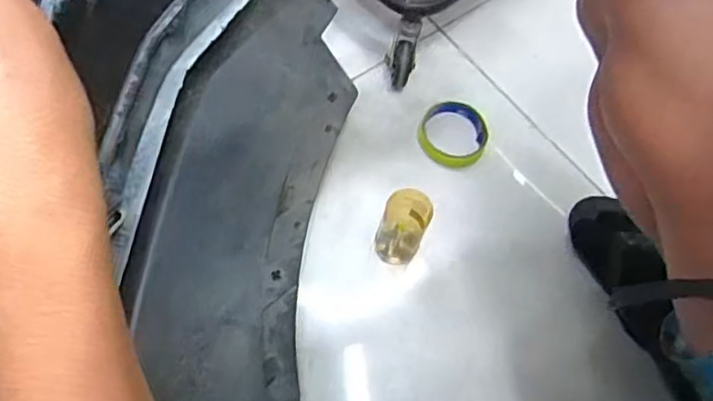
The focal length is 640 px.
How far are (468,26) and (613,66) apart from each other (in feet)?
1.55

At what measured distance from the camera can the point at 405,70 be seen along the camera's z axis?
84.4cm

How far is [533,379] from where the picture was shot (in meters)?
0.69

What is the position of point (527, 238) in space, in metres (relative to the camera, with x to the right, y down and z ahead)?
(0.203, 0.046, 0.778)

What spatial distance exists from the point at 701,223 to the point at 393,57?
493 mm

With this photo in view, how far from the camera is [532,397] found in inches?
26.90

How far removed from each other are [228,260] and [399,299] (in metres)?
0.20

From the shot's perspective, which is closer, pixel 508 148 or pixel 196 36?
pixel 196 36

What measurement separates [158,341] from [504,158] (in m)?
0.48

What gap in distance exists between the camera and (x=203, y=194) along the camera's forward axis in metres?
0.72

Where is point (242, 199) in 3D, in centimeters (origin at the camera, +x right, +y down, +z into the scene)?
(-13.0, -0.1, 71.9)

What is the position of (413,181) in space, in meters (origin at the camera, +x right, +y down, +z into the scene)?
(0.071, -0.024, 0.810)

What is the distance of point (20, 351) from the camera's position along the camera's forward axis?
0.21m

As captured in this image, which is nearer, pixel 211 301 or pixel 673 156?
pixel 673 156

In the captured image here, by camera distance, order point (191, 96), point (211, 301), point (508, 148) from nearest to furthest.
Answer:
1. point (211, 301)
2. point (191, 96)
3. point (508, 148)

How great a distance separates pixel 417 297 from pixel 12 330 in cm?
55.2

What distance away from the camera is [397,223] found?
74.4cm

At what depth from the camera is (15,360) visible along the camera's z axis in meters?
0.21

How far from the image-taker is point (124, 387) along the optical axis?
0.23 meters

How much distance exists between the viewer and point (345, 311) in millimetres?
712

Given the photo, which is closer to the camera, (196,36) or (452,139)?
(196,36)

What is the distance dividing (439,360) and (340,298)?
127mm

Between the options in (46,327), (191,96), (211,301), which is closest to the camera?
(46,327)
